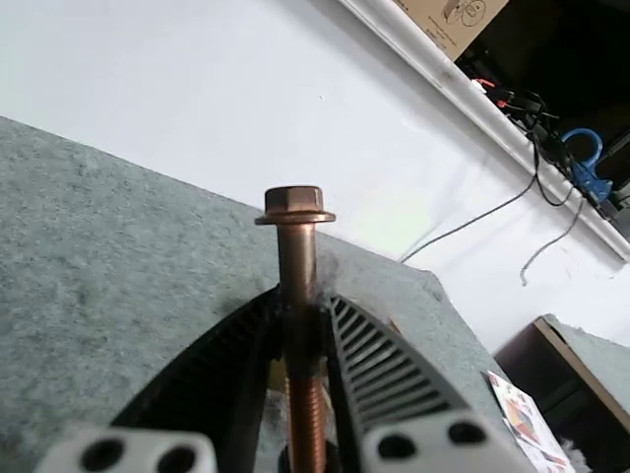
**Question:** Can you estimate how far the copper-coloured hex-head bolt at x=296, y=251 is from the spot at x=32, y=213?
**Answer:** Approximately 0.27 m.

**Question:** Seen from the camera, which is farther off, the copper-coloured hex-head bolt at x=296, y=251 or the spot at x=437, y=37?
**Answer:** The spot at x=437, y=37.

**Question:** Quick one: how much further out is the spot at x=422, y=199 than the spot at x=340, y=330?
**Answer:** Approximately 0.54 m.

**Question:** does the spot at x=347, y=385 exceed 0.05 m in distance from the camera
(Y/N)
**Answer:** Y.

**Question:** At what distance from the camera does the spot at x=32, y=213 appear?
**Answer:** Approximately 0.30 m.

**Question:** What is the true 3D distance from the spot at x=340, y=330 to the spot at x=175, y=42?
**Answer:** Approximately 0.35 m.

